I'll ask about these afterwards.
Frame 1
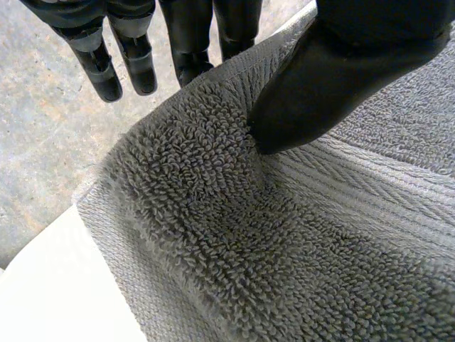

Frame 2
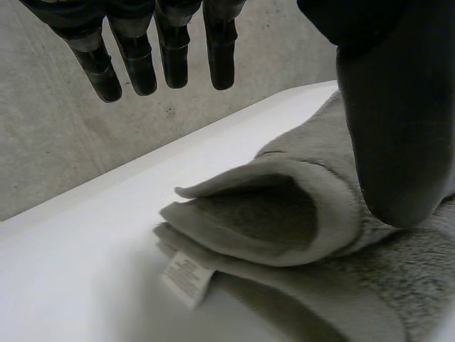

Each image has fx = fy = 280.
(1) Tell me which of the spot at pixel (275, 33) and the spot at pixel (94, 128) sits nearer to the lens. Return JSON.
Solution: {"estimate": "spot at pixel (94, 128)"}
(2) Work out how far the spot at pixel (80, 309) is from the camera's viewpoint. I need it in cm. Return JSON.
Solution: {"estimate_cm": 23}
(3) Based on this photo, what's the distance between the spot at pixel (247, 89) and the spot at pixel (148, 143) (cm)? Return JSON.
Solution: {"estimate_cm": 36}
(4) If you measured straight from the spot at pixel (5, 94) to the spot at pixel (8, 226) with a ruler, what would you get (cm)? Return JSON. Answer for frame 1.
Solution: {"estimate_cm": 23}
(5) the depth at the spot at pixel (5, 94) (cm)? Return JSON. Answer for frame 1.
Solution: {"estimate_cm": 46}
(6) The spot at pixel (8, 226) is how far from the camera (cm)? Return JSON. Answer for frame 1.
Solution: {"estimate_cm": 50}
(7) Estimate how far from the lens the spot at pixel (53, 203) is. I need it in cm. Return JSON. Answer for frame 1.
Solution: {"estimate_cm": 53}
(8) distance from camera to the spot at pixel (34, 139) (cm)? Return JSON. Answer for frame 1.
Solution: {"estimate_cm": 49}
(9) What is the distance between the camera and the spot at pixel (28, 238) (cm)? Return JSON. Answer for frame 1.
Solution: {"estimate_cm": 52}
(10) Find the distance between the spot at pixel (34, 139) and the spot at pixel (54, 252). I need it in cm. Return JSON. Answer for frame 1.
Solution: {"estimate_cm": 21}
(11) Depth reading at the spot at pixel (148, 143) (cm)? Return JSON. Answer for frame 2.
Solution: {"estimate_cm": 69}
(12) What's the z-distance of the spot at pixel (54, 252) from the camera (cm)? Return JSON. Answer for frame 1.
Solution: {"estimate_cm": 42}
